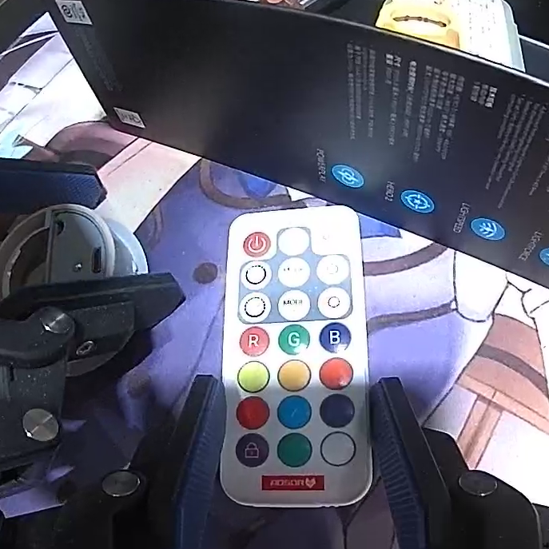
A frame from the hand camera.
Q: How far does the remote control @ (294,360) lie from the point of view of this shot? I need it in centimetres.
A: The depth of the remote control @ (294,360) is 12.8 cm.
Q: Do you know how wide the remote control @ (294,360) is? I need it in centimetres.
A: Width-wise, the remote control @ (294,360) comes in at 3.9 cm.
